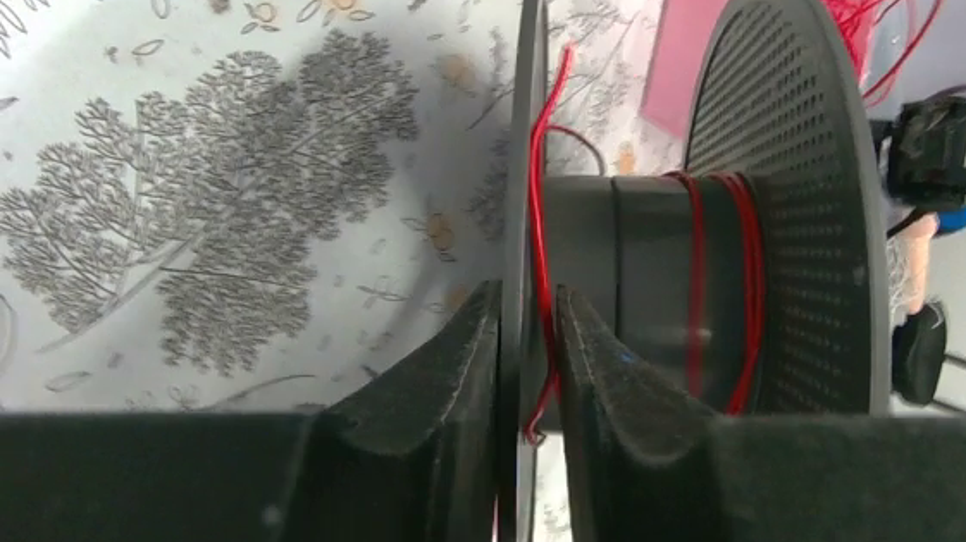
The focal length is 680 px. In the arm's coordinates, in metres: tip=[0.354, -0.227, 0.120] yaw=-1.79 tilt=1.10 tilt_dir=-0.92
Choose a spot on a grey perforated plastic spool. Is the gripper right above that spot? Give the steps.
Grey perforated plastic spool: at (779, 117)
Spot straight below the gripper: (282, 248)
Offset right in the image ≈ 0.063 m
Offset up in the image ≈ 0.040 m
Image right, in the arm's axes = (cos(yaw), sin(yaw)) = (cos(-1.79), sin(-1.79)) = (-0.217, -0.976)
Image up, in the arm's axes = (-sin(yaw), cos(yaw)) = (0.976, -0.217)
Move = offset right * image right + offset up * image up = 0.063 * (-0.217, -0.976) + 0.040 * (0.976, -0.217) = (0.025, -0.070) m
Target = tip + move = (0.354, -0.227) + (0.025, -0.070) = (0.379, -0.297) m
Length of the move = sqrt(0.025^2 + (-0.070)^2) = 0.074 m
Lined up (within 0.02 m)? 0.074 >= 0.02, so no
